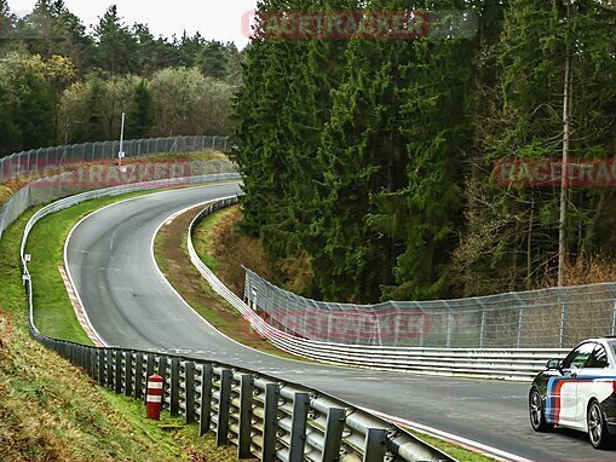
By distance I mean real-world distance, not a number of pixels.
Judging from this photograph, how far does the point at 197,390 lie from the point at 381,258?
113 ft

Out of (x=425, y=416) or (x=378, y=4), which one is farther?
(x=378, y=4)

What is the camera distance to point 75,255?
6968 cm

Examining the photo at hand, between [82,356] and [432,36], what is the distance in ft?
74.7

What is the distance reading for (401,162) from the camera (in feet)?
168

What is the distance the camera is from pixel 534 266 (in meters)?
42.7

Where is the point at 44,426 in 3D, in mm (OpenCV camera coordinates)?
(-2317, 1718, 9186)

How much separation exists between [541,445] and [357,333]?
97.9ft

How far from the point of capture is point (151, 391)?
62.2 feet

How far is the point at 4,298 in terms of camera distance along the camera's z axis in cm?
5488

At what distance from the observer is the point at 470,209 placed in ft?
141

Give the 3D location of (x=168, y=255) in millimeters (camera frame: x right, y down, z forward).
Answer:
(-9921, 1761, 73765)

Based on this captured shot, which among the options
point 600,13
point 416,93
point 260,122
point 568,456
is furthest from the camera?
point 260,122

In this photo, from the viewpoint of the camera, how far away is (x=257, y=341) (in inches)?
2136

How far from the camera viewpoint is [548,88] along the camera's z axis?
37.4m

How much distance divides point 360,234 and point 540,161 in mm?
17003

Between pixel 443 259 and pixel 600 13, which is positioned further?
pixel 443 259

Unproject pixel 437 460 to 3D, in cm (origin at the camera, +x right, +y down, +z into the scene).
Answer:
(90, 159, 710)

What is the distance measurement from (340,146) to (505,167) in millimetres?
15203

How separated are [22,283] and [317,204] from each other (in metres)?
18.0

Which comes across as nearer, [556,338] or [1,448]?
[1,448]

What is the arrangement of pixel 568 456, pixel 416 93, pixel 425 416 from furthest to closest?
1. pixel 416 93
2. pixel 425 416
3. pixel 568 456

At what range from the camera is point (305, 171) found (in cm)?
5980
